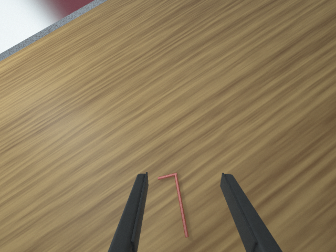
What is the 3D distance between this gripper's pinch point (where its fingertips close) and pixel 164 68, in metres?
0.218

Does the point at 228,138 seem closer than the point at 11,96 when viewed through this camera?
Yes

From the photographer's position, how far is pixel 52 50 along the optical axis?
1.429 ft

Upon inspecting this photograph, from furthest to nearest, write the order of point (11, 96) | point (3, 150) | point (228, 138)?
point (11, 96), point (3, 150), point (228, 138)

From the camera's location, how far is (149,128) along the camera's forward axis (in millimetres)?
214

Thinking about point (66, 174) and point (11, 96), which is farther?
point (11, 96)

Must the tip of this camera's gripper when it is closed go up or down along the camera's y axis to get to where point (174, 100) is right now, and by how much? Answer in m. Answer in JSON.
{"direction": "up", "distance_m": 0.067}

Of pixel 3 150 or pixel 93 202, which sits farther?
pixel 3 150

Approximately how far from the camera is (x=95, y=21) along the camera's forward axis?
462mm

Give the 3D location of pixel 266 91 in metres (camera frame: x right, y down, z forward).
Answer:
(0.120, -0.043, 0.196)

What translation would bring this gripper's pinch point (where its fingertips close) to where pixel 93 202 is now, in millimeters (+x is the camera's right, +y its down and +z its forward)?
(-95, 55, 85)

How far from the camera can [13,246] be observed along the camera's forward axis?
0.179m

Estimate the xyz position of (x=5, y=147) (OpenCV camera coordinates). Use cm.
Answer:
(-27.8, 3.6, 27.3)

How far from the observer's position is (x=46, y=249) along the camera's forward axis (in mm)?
167

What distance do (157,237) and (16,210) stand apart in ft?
0.621

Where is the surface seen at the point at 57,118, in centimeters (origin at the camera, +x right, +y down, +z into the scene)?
(-19.2, -1.3, 27.7)

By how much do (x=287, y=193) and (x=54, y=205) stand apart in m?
0.249

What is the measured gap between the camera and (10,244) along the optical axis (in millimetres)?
180

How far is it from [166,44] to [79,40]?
27.1 cm

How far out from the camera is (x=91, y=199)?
18.3 centimetres

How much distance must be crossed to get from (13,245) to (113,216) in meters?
0.123

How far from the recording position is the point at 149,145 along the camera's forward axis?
199mm

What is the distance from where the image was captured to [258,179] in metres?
0.150

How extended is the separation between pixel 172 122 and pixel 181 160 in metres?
0.054

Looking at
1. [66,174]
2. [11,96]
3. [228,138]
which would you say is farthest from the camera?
[11,96]

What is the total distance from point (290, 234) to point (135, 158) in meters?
0.159

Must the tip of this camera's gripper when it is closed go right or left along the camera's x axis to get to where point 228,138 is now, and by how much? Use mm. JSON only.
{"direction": "right", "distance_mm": 57}
